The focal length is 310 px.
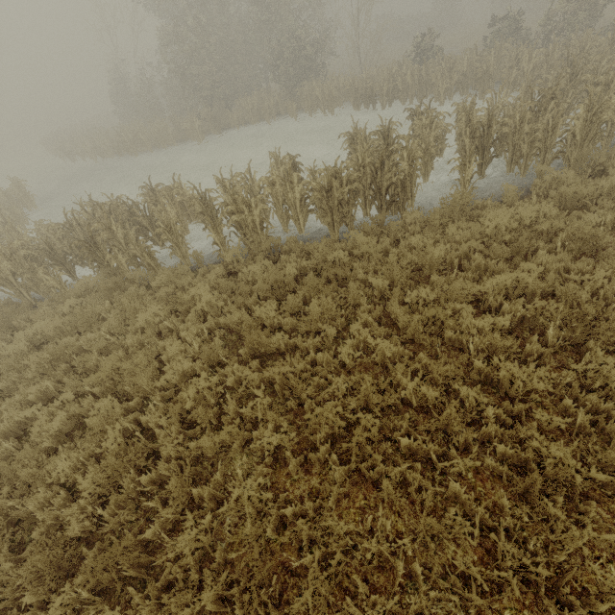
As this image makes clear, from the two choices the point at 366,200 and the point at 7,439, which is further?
the point at 366,200

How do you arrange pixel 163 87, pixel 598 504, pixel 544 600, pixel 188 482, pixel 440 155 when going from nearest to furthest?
pixel 544 600
pixel 598 504
pixel 188 482
pixel 440 155
pixel 163 87

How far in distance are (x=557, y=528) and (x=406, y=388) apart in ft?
6.59

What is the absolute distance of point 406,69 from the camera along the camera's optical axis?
17.0m

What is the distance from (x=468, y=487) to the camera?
3.72 meters

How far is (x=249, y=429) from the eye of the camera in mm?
4816

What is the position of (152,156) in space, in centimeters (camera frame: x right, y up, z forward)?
(-1157, 1128, 2292)

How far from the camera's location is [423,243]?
6895mm

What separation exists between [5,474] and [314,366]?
202 inches

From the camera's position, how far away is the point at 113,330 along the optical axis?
719 cm

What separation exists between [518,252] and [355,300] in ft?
11.5

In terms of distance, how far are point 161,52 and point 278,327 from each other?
84.6 feet

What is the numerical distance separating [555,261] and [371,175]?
4.57 metres

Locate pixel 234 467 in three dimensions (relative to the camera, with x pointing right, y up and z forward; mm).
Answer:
(-1020, -2250, 4324)

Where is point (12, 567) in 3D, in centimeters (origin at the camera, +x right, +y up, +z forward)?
(-375, -331, 391)

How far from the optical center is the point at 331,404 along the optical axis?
4.61 metres

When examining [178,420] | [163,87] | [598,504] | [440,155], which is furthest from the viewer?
[163,87]

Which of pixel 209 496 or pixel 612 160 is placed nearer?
pixel 209 496

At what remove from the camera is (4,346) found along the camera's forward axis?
25.8 feet

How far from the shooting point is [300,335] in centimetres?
588

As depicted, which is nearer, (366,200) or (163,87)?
(366,200)

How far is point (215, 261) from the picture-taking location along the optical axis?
9125 mm
